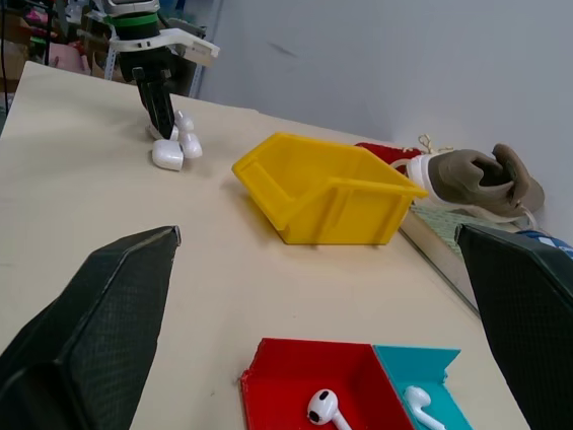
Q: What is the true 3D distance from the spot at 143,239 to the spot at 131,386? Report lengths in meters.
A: Going straight from the spot at 143,239 to the spot at 131,386 covers 0.028 m.
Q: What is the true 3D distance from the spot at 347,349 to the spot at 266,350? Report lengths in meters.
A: Going straight from the spot at 347,349 to the spot at 266,350 covers 0.052 m.
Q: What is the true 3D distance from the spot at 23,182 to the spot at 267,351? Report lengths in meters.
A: Going straight from the spot at 23,182 to the spot at 267,351 covers 0.262 m.
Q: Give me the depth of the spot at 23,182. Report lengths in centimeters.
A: The camera sees the spot at 23,182 at a depth of 34.1 cm.
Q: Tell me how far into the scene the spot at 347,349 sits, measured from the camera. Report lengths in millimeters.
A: From the viewpoint of this photo, the spot at 347,349 is 246 mm away.
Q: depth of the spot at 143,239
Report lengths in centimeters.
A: The depth of the spot at 143,239 is 8.4 cm.
